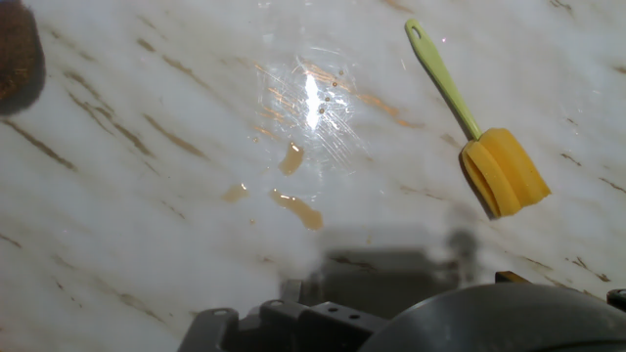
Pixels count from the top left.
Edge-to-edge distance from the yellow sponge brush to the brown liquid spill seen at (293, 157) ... 13 centimeters
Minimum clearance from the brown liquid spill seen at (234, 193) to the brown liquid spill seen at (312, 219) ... 2 centimeters
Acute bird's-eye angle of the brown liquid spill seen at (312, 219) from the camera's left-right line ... 40°
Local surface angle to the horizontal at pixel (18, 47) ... 73°
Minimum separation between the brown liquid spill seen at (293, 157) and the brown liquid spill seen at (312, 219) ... 2 centimeters
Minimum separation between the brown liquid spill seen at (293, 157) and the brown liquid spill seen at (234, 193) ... 4 centimeters
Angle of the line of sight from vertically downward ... 1°
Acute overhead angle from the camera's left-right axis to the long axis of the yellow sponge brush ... 59°
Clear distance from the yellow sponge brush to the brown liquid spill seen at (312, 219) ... 14 centimeters
